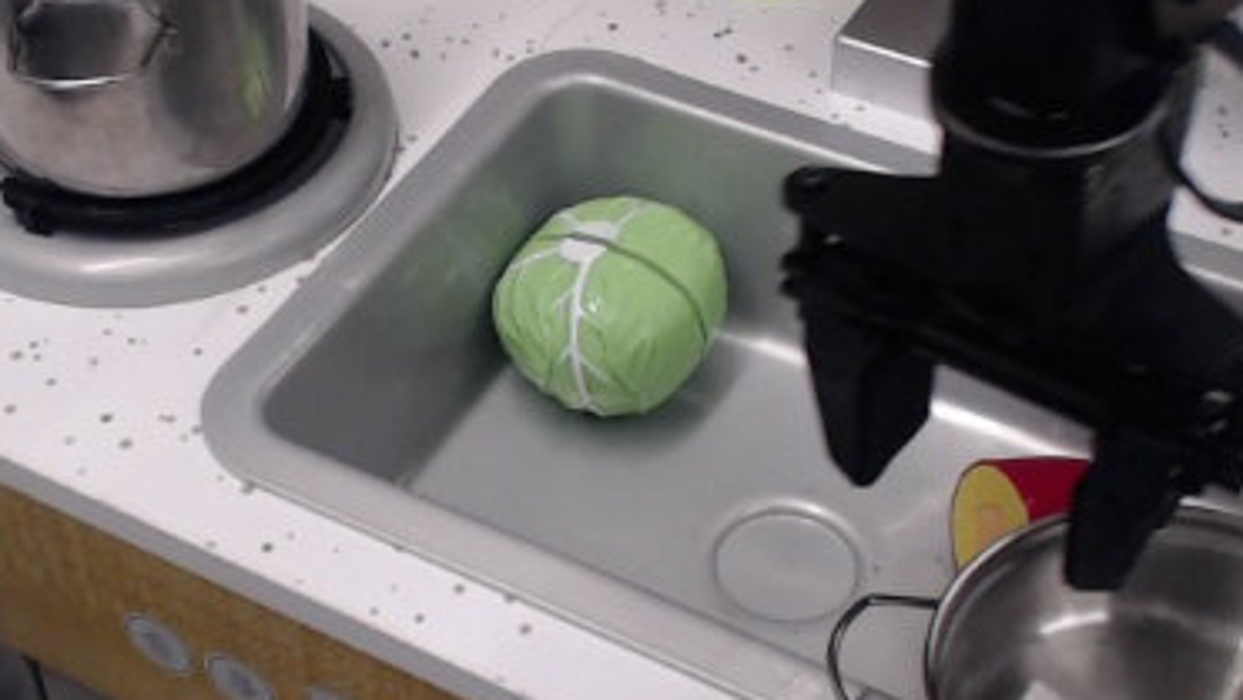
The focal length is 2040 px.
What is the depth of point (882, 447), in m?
0.435
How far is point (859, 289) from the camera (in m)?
0.402
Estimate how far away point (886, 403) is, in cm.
42.6
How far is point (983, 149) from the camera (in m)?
0.342
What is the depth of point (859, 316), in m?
0.402
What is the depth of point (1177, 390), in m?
0.372
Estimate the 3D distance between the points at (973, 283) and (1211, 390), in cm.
4.7
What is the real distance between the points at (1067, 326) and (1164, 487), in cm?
3.5
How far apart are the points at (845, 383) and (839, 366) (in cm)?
0.4
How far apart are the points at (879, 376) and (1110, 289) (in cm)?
5.7
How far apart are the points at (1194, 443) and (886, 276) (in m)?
0.069
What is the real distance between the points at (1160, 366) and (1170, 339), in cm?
0.6
